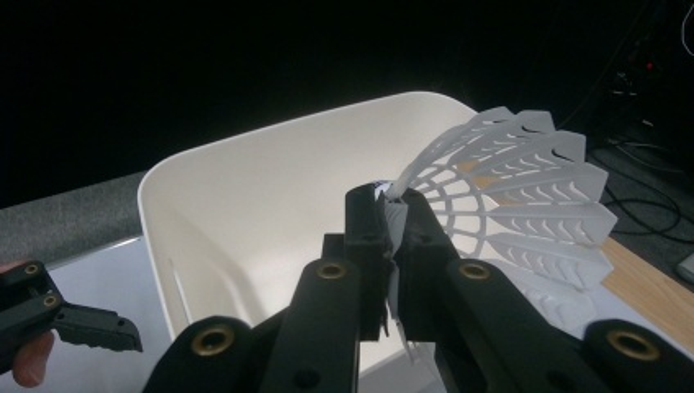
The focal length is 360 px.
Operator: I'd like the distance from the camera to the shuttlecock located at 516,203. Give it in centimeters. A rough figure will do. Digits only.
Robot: 15
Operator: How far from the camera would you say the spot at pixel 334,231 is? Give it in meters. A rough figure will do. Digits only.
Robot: 0.38
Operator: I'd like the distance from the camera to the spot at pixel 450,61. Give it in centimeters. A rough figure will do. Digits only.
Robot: 143
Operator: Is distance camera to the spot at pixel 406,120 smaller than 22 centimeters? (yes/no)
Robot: No
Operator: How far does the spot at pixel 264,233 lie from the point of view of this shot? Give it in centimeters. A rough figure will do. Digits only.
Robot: 33
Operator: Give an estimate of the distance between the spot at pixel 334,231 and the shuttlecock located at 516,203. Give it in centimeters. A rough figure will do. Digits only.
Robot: 25
